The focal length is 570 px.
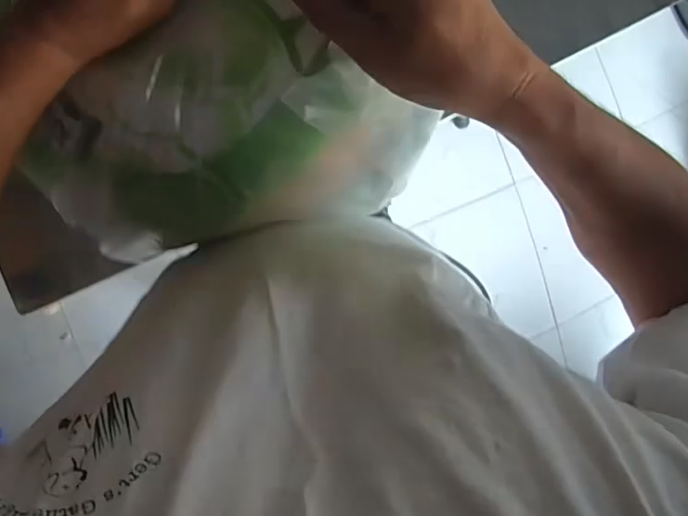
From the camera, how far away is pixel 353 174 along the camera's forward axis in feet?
1.21

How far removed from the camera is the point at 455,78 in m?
0.25

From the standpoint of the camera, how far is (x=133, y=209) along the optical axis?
336 mm

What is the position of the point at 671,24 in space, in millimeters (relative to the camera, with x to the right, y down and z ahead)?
(1023, -637, 1405)

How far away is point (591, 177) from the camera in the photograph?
28.4 cm

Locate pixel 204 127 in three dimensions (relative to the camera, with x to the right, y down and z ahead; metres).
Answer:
(-0.076, -0.071, 0.300)

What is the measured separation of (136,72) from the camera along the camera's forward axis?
0.29 meters

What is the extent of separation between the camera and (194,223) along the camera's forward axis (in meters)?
0.34

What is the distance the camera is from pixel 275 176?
333mm

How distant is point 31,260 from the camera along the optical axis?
1.924ft

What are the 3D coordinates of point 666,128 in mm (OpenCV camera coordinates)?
(945, -326, 1419)

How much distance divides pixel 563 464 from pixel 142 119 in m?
0.27

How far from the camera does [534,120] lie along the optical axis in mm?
267
